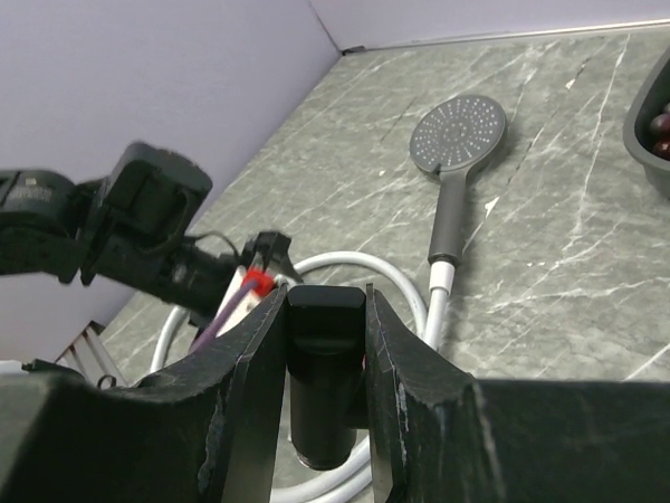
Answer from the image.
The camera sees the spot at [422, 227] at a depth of 50.6 cm.
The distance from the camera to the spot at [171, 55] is 73.1 cm.
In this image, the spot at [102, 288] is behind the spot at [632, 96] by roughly 30.8 cm.
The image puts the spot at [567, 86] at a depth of 51.9 cm.
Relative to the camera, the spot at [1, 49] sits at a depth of 59.6 cm.
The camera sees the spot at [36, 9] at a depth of 60.7 cm.
